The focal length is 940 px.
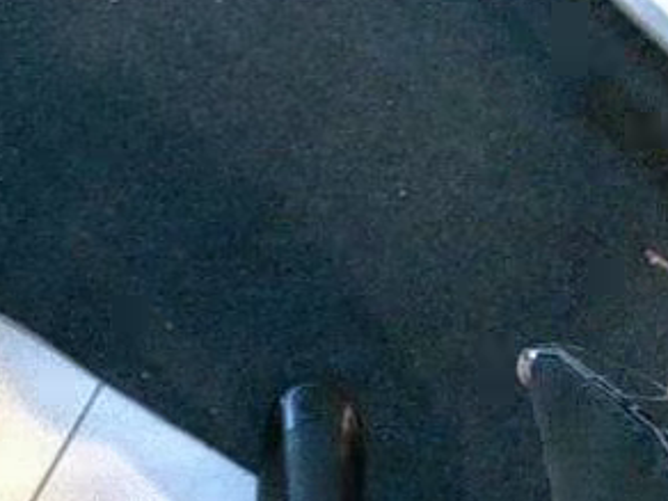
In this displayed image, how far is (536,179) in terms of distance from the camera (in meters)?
0.703

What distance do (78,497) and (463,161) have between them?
1.223ft

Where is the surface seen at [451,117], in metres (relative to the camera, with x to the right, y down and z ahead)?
(0.084, -0.097, 0.699)

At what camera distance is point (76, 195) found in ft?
2.178

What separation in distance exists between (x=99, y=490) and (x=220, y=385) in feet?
0.390

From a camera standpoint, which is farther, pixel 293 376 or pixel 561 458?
pixel 293 376

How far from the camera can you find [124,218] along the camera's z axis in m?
0.667

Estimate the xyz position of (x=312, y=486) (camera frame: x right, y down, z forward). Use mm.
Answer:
(-15, 153, 612)

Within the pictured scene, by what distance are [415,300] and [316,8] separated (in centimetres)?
22.7

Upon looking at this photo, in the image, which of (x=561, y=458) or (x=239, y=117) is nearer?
(x=561, y=458)

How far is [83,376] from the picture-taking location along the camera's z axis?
0.664 meters

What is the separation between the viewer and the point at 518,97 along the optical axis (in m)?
0.706

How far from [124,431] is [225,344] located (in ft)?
0.322

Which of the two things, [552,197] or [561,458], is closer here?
[561,458]

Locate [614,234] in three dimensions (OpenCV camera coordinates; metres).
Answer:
(0.198, -0.012, 0.706)

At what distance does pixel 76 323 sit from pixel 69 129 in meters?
0.143

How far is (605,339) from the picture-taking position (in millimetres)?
702

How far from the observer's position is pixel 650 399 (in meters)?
0.094

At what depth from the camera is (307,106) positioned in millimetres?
688

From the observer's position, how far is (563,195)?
0.704 meters

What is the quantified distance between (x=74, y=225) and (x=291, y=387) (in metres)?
0.197
